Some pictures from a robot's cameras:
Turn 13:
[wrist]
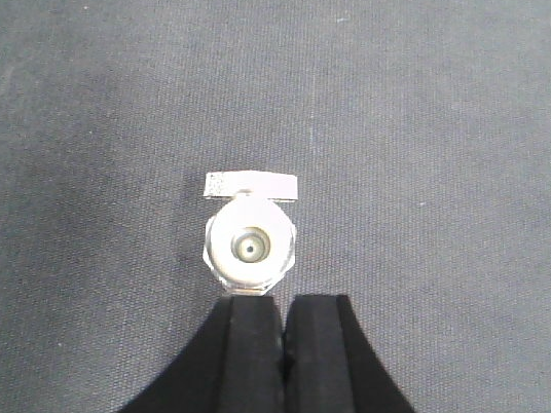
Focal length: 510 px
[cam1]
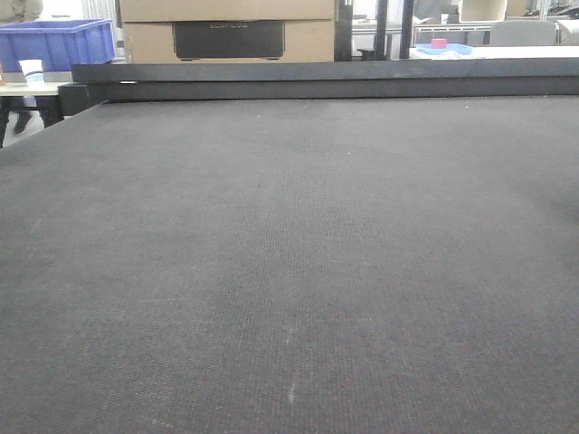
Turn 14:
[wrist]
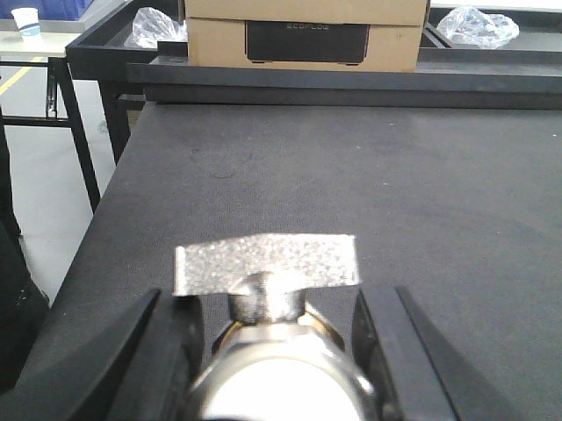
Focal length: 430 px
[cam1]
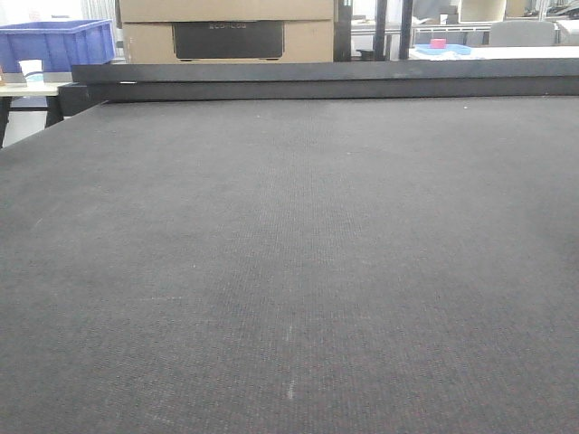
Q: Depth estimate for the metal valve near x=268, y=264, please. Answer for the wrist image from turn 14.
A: Depth: 9.8 centimetres.
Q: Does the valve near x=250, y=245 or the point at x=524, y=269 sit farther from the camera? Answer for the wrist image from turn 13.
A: The point at x=524, y=269 is deeper.
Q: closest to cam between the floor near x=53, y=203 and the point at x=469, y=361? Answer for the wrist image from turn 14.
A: Closer: the point at x=469, y=361
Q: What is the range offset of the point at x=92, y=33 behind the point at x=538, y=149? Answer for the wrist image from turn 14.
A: I'd say 56.9 centimetres.
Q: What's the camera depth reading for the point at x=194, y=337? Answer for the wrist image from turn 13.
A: It's about 8.7 centimetres away.
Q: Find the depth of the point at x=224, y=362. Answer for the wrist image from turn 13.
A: About 8.1 centimetres.
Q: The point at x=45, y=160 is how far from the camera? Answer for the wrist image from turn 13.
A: Approximately 30.8 centimetres.
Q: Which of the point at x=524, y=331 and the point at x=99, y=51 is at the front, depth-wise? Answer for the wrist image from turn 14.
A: It's the point at x=524, y=331.
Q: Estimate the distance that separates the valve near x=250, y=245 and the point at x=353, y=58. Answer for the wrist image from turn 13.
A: About 15.8 centimetres, straight-line.
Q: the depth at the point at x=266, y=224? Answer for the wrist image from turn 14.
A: 60.8 centimetres from the camera.
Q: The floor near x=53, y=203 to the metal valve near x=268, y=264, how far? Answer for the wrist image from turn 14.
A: Straight line: 215.4 centimetres.
